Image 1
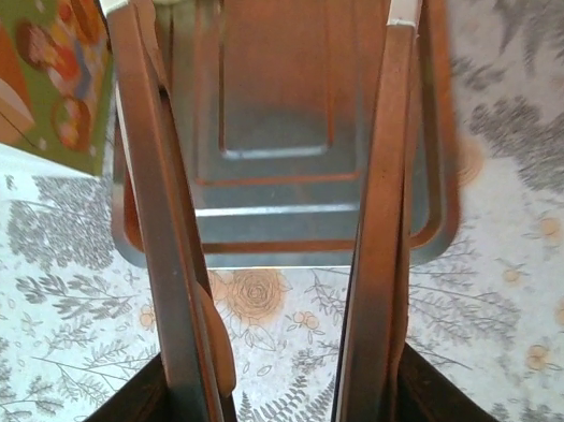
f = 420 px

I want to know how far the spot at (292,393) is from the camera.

297 millimeters

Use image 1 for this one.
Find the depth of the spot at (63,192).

348 millimeters

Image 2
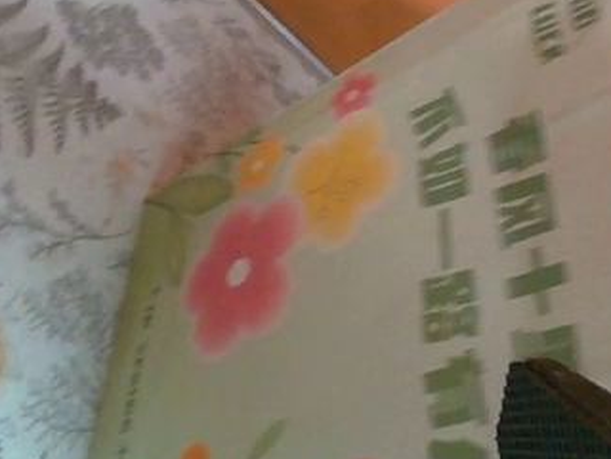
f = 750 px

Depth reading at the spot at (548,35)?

241 millimeters

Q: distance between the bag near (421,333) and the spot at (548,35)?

103 millimeters

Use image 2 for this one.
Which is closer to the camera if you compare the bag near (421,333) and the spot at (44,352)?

the bag near (421,333)

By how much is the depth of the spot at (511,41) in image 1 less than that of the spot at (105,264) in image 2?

59 millimeters

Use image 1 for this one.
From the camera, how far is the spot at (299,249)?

307 millimeters

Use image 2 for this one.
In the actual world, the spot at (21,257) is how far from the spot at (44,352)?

44 millimeters

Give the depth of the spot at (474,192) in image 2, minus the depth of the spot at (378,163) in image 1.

147 millimeters

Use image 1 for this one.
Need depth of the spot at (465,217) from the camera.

294 millimeters

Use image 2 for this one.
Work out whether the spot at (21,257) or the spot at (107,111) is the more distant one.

the spot at (107,111)

